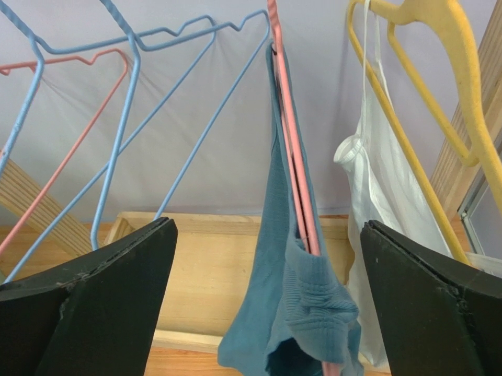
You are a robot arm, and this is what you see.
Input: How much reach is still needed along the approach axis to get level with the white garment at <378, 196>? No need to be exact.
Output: 14 centimetres
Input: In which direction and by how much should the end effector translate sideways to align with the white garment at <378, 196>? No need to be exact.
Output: right by 12 centimetres
